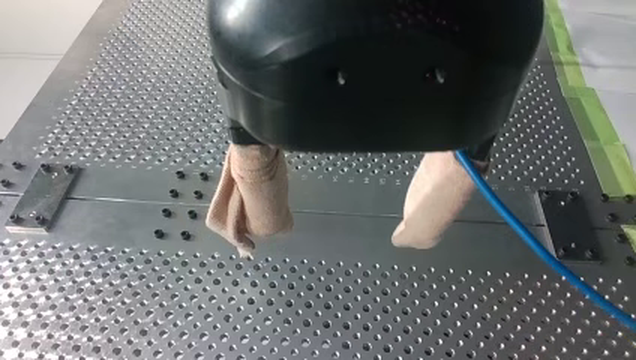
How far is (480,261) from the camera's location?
0.51 metres

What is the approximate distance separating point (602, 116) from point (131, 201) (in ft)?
2.14

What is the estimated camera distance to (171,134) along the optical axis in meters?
0.63

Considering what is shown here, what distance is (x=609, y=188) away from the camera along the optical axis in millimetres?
572

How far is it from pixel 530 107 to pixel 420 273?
0.34 metres

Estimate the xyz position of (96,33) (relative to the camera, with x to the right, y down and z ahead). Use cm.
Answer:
(-38.5, -27.2, 77.7)

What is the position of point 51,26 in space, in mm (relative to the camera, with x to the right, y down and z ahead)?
(-492, -304, 827)

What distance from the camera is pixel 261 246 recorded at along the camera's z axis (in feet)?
1.69

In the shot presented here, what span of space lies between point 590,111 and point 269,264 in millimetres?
513

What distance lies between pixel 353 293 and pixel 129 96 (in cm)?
44.9

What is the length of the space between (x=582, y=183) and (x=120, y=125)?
617 millimetres

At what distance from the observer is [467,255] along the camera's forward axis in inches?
20.05

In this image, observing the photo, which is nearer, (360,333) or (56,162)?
(360,333)

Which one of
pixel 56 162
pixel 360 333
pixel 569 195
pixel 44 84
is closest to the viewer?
pixel 360 333

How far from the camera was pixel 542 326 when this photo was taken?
18.12 inches

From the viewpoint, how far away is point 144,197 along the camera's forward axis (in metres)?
0.56

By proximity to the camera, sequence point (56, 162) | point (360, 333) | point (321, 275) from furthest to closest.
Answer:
point (56, 162), point (321, 275), point (360, 333)

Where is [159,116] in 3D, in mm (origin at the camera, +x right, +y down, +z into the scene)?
(-232, -111, 650)

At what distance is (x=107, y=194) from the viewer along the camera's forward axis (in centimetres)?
55.9

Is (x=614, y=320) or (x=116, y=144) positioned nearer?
(x=614, y=320)

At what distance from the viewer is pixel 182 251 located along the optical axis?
0.51 metres

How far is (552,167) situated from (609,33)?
37.9cm

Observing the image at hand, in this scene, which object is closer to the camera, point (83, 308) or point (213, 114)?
point (83, 308)
